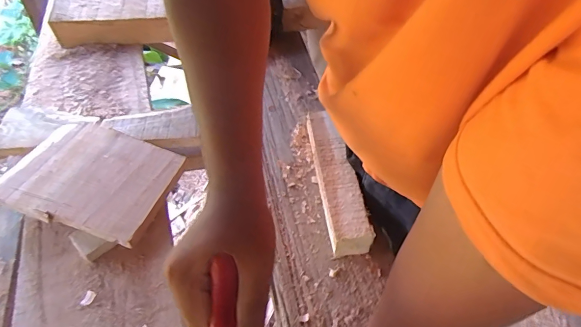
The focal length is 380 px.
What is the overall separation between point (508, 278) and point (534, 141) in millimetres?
73

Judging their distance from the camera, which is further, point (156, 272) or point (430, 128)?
point (156, 272)

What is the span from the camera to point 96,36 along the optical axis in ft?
2.56

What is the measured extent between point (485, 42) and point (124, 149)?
1.660ft

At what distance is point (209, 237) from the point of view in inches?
11.07

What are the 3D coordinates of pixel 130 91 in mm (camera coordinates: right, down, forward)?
(-284, -129, 706)

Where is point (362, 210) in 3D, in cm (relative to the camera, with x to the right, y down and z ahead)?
(9.4, 6.1, 48.2)

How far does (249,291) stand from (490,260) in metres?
0.16

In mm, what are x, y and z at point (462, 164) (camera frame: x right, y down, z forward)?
(87, 0, 184)

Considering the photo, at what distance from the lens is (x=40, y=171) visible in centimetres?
52.6

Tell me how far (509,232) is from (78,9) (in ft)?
2.84

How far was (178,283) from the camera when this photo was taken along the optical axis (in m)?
0.27

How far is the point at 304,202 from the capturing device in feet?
1.77

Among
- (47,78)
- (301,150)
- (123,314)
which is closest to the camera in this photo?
(123,314)

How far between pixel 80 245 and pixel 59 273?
0.130ft

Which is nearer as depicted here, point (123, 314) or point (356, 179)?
point (123, 314)

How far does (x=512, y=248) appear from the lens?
16.4 centimetres

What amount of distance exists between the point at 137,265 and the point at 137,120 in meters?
0.24

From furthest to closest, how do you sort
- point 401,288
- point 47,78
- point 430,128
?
point 47,78 > point 401,288 > point 430,128

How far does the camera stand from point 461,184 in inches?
7.27

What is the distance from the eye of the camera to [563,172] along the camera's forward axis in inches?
5.18

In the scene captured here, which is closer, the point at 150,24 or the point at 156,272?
the point at 156,272

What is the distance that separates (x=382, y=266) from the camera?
472 millimetres
